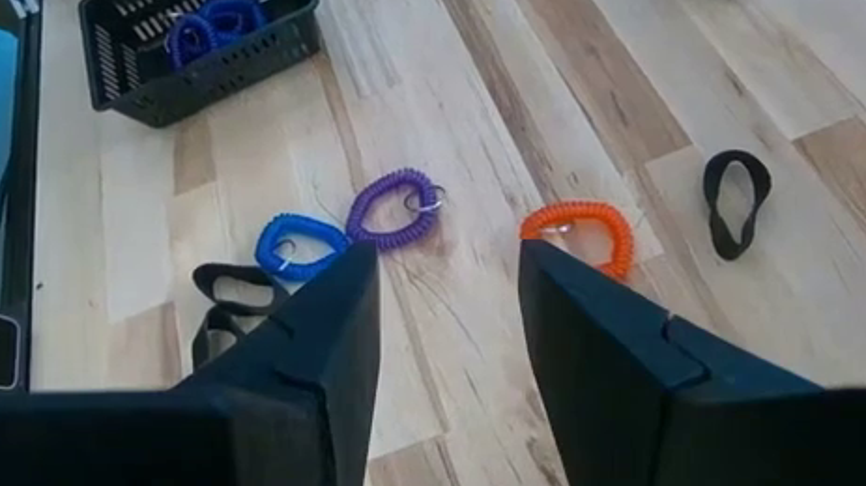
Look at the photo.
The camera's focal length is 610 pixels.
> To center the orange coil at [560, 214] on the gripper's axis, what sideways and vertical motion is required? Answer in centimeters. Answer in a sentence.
Aligning the claw with the orange coil at [560, 214] in the tool frame takes 7.3 cm to the right and 8.7 cm down.
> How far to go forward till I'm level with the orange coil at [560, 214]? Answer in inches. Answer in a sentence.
The forward distance from the fingertips along the gripper's pointing direction to the orange coil at [560, 214] is 7.8 in.
